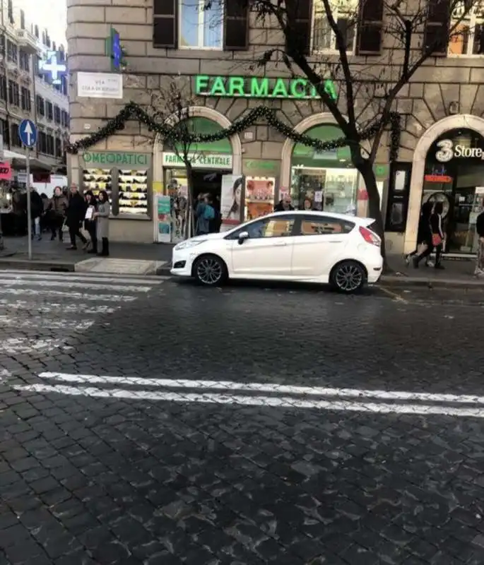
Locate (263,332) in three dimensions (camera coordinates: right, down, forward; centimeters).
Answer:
(28, 66, 680)

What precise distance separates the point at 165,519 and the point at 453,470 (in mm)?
1903

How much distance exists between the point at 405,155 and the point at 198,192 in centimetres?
680

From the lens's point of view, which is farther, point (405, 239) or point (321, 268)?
point (405, 239)

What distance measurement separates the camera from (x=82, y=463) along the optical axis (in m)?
3.33

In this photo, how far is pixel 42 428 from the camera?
12.5 feet

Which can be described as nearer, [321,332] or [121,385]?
[121,385]

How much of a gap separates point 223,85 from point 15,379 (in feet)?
44.8

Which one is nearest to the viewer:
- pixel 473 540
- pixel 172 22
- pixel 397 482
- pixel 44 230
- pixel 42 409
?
pixel 473 540

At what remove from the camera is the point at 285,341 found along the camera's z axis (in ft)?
20.9

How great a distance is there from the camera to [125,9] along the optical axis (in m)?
16.3

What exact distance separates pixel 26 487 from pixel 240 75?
1542cm

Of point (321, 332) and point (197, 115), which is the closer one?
point (321, 332)

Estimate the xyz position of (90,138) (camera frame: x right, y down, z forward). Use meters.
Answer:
(-4.90, -4.66, 16.64)

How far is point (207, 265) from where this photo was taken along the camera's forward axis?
34.0 feet

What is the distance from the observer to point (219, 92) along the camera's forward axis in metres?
16.4

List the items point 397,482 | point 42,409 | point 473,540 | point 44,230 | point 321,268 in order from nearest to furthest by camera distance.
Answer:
point 473,540, point 397,482, point 42,409, point 321,268, point 44,230

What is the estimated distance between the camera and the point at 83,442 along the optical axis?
3.62m

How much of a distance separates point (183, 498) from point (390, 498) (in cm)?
122

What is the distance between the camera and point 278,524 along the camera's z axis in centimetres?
279

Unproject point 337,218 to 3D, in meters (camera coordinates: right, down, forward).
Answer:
(1.91, -1.28, 10.33)

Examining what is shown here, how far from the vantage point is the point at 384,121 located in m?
12.4

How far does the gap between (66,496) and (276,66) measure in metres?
15.7
